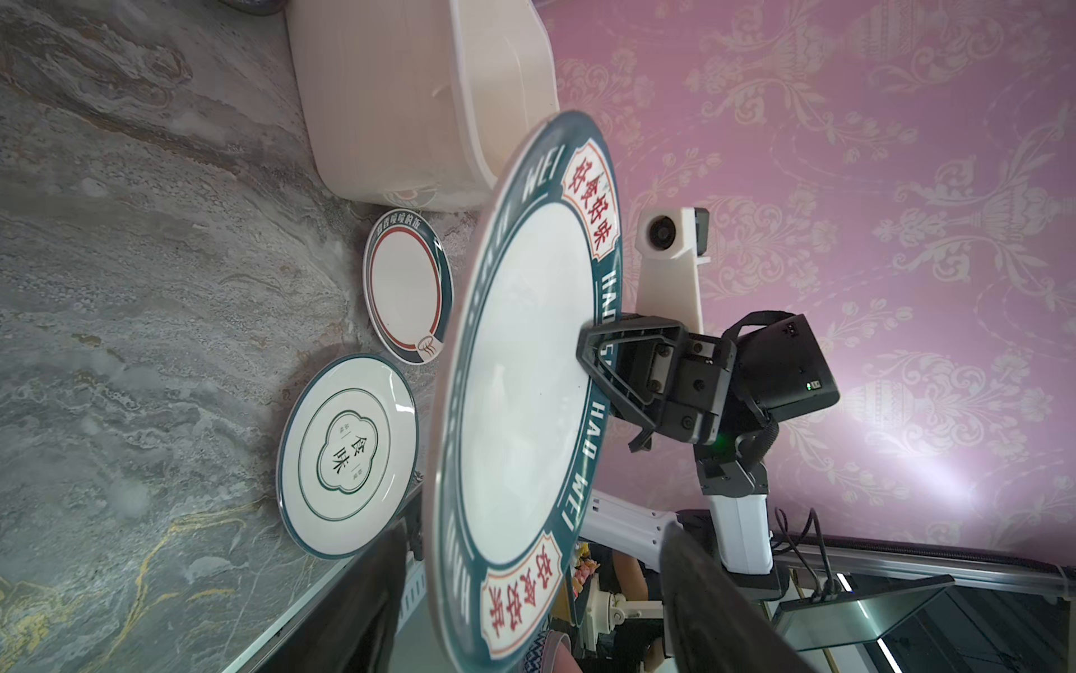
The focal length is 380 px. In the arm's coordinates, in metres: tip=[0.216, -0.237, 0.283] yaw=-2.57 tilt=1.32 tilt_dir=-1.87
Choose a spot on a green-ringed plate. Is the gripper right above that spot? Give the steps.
Green-ringed plate: at (349, 455)
Spot straight below the gripper: (463, 541)
Gap right in the picture ≈ 0.222 m (measured in the arm's xy plane; from this camera angle, the point appears left of the landing spot)
Gap up in the picture ≈ -0.006 m (measured in the arm's xy plane; from this camera angle, the point appears above the landing spot)
Picture right, in the arm's axes = (cos(yaw), sin(yaw)) = (cos(-2.57), sin(-2.57)) = (-0.841, -0.541)
Picture up, in the arm's axes = (-sin(yaw), cos(yaw)) = (0.541, -0.841)
Move = gap right · picture right + gap up · picture up = 0.222 · (-0.841, -0.541) + (-0.006) · (0.541, -0.841) = (-0.190, -0.115) m
New position = tip + move = (0.216, -0.237) + (-0.190, -0.115) = (0.026, -0.352) m
Distance to move = √((-0.190)² + (-0.115)²) = 0.222 m
Lined up (within 0.02 m)? 0.222 ≥ 0.02, so no
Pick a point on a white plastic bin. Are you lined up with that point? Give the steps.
White plastic bin: at (379, 87)
Spot straight below the gripper: (463, 541)
Gap right in the picture ≈ 0.120 m (measured in the arm's xy plane; from this camera angle, the point appears left of the landing spot)
Gap up in the picture ≈ 0.281 m
Picture right, in the arm's axes = (cos(yaw), sin(yaw)) = (cos(-2.57), sin(-2.57)) = (-0.841, -0.541)
Picture up, in the arm's axes = (-sin(yaw), cos(yaw)) = (0.541, -0.841)
Move = gap right · picture right + gap up · picture up = 0.120 · (-0.841, -0.541) + 0.281 · (0.541, -0.841) = (0.051, -0.301) m
New position = tip + move = (0.216, -0.237) + (0.051, -0.301) = (0.267, -0.538) m
Distance to move = √(0.051² + (-0.301)²) = 0.305 m
Lined up (within 0.02 m)? 0.305 ≥ 0.02, so no
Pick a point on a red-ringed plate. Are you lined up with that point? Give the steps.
Red-ringed plate: at (408, 285)
Spot straight below the gripper: (463, 541)
Gap right in the picture ≈ 0.297 m (measured in the arm's xy plane; from this camera angle, the point appears left of the landing spot)
Gap up in the picture ≈ 0.184 m
Picture right, in the arm's axes = (cos(yaw), sin(yaw)) = (cos(-2.57), sin(-2.57)) = (-0.841, -0.541)
Picture up, in the arm's axes = (-sin(yaw), cos(yaw)) = (0.541, -0.841)
Move = gap right · picture right + gap up · picture up = 0.297 · (-0.841, -0.541) + 0.184 · (0.541, -0.841) = (-0.150, -0.315) m
New position = tip + move = (0.216, -0.237) + (-0.150, -0.315) = (0.066, -0.552) m
Distance to move = √((-0.150)² + (-0.315)²) = 0.349 m
Lined up (within 0.02 m)? 0.349 ≥ 0.02, so no
